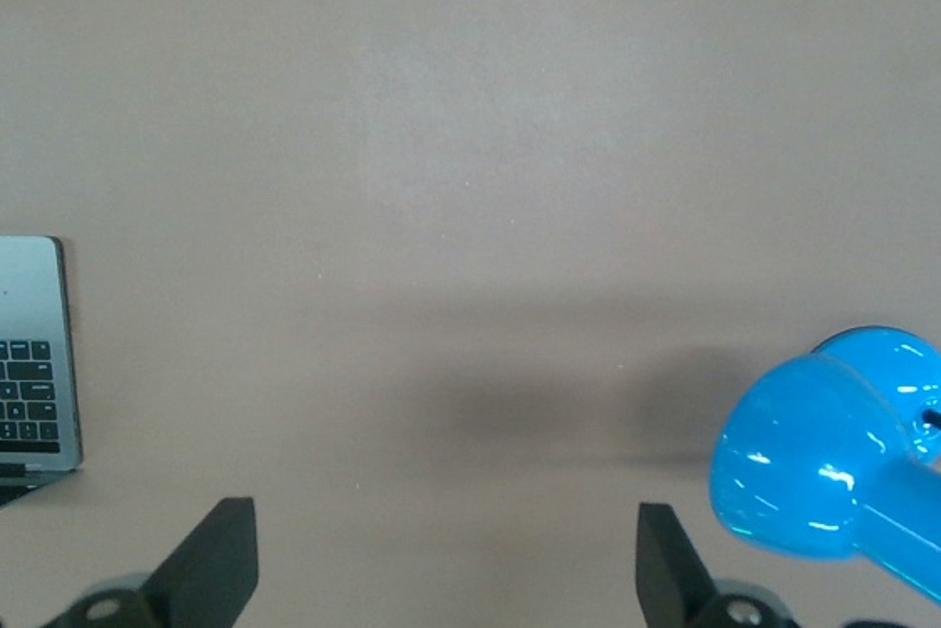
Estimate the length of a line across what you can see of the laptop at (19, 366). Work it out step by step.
Physical span ≈ 22.3 cm
Endpoints: (19, 236), (19, 496)
Span in pixels = 496 − 236 = 260 px
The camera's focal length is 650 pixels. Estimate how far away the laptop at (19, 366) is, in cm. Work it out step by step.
Distance = focal length × physical span / span in pixels = 650 × 22.3 / 260 = 55.8 cm
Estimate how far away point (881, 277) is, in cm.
54.0
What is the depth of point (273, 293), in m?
0.56
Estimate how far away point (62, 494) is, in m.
0.59
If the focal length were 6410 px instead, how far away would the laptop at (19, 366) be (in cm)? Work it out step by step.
Distance = focal length × physical span / span in pixels = 6410 × 22.3 / 260 = 549.8 cm
